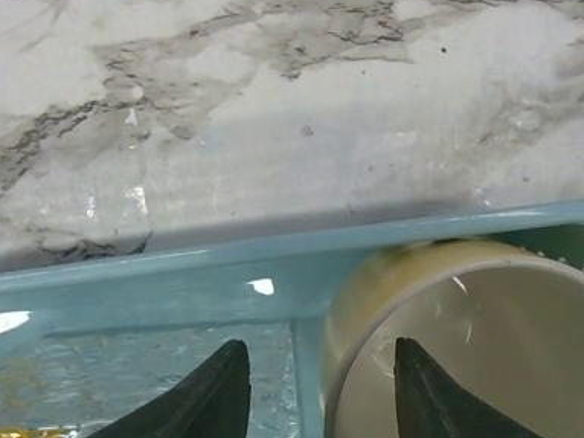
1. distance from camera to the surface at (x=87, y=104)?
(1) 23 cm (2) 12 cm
1
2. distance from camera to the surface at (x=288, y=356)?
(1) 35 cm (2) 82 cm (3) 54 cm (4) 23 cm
4
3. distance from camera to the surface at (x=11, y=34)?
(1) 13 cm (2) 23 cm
2
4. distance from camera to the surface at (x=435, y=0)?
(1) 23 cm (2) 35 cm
1
